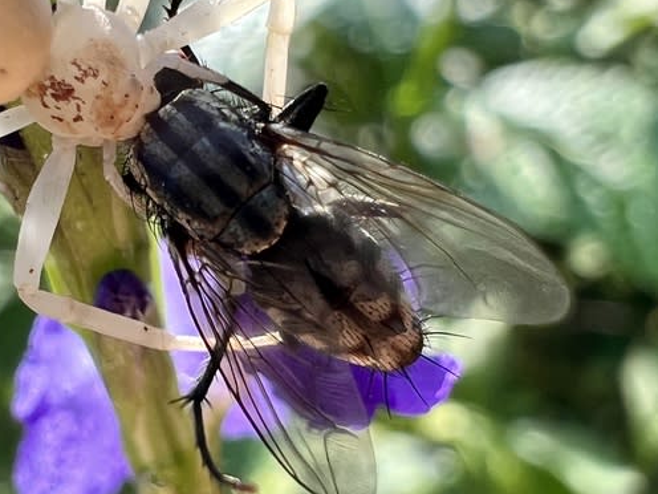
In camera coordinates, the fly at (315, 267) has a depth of 4.1 centimeters.
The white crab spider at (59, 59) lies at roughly 4.0 centimeters from the camera.
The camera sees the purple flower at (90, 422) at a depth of 4.8 centimeters.
